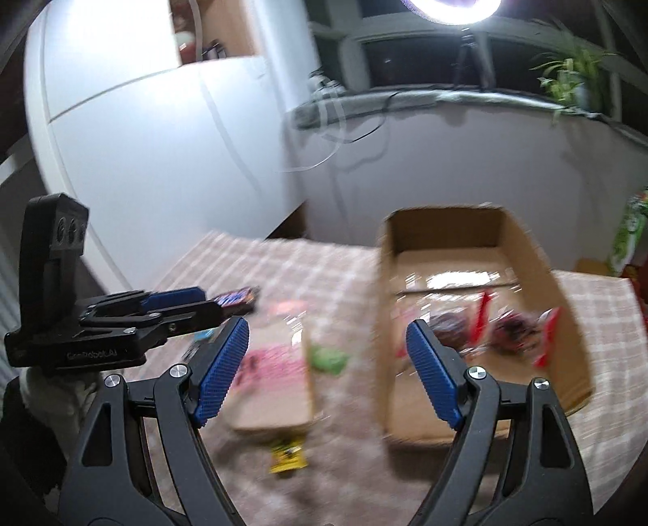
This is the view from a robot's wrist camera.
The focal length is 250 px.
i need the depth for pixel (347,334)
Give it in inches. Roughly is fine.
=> roughly 10 in
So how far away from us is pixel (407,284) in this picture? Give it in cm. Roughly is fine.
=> roughly 27 cm
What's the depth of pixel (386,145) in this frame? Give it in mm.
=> roughly 604 mm
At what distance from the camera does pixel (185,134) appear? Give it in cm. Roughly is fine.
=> roughly 42 cm
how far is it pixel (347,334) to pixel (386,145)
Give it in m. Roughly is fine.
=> roughly 0.54 m
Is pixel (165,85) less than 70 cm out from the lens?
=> yep
